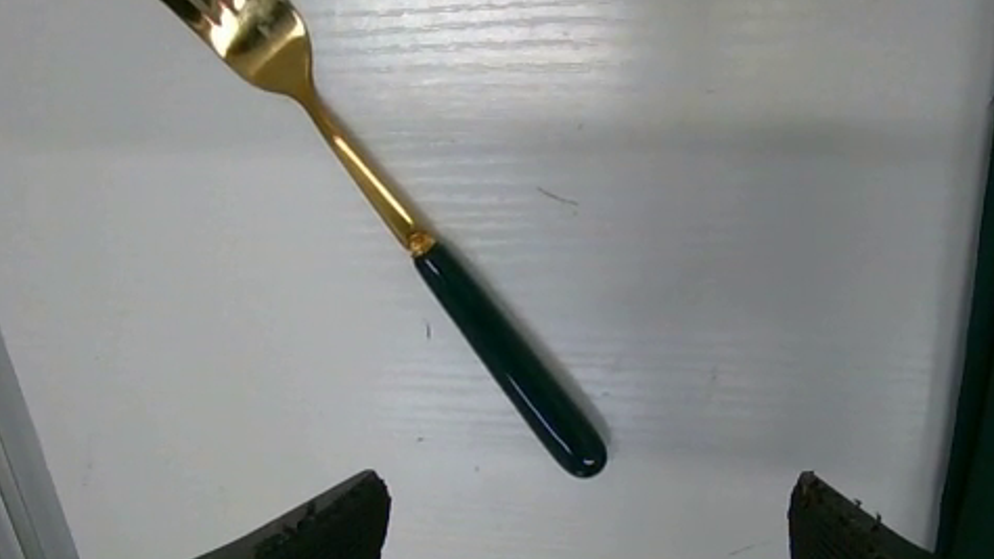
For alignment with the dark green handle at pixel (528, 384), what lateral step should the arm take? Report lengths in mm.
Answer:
Left by 20 millimetres
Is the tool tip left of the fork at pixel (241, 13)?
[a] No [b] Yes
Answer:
a
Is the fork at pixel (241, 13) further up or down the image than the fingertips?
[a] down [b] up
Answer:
b
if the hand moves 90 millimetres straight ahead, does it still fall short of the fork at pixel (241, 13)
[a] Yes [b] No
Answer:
a
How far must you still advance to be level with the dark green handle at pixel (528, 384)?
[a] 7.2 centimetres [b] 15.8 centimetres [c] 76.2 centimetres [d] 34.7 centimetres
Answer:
a
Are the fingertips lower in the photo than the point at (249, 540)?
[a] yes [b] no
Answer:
b
